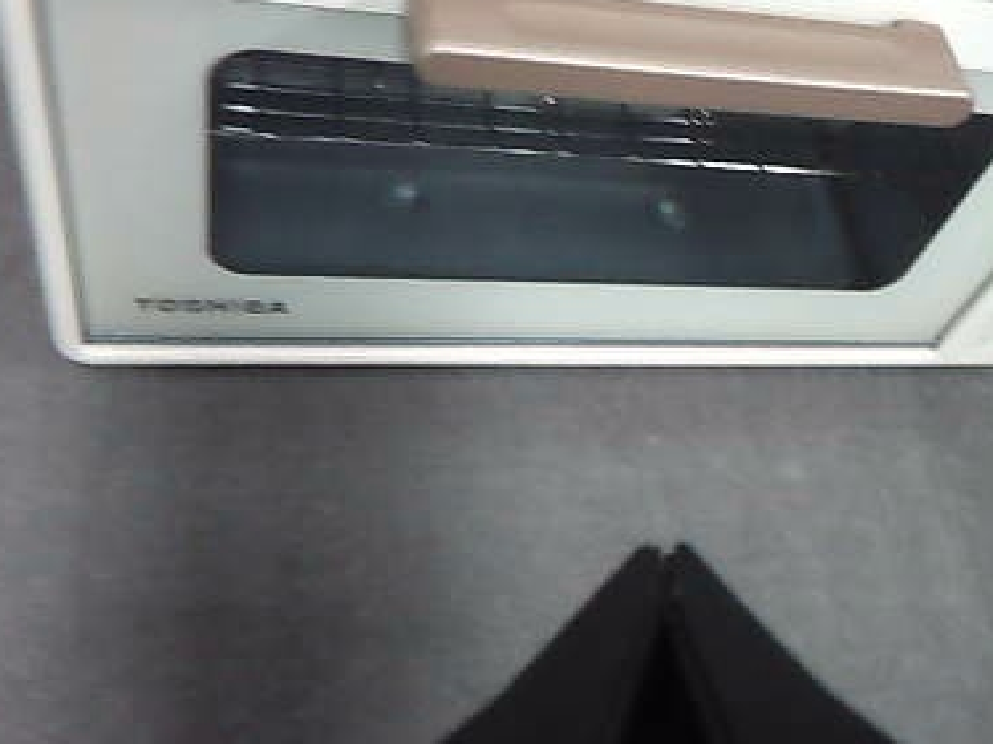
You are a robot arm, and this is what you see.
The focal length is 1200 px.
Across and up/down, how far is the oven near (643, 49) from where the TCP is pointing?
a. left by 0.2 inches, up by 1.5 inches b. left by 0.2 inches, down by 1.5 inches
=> a
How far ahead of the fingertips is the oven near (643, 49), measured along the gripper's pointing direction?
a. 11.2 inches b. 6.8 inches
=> b
